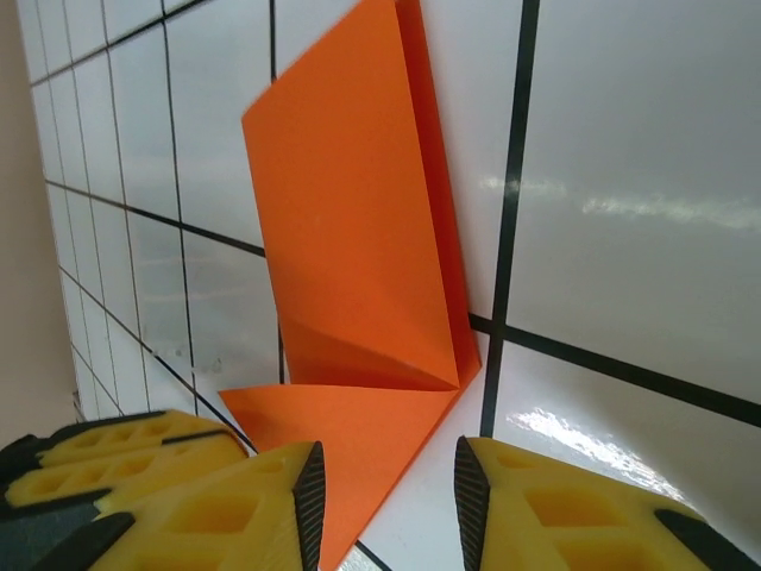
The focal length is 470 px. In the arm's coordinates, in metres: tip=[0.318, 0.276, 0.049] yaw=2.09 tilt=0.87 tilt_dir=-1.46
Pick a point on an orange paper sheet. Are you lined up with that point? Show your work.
Orange paper sheet: pixel (347, 157)
Where the gripper would land, going straight down: (497, 410)
Gap right in the picture ≈ -0.047 m
Gap up in the picture ≈ 0.066 m
Picture right, in the arm's axes = (cos(yaw), sin(yaw)) = (cos(2.09), sin(2.09)) = (-0.496, 0.868)
Picture up, in the arm's axes = (-sin(yaw), cos(yaw)) = (-0.868, -0.496)
Move = gap right * picture right + gap up * picture up = -0.047 * (-0.496, 0.868) + 0.066 * (-0.868, -0.496) = (-0.034, -0.074) m
Goal = tip + move = (0.318, 0.276) + (-0.034, -0.074) = (0.284, 0.202) m
Length of the move = sqrt((-0.034)^2 + (-0.074)^2) = 0.081 m
Lined up (within 0.02 m)? 0.081 >= 0.02, so no
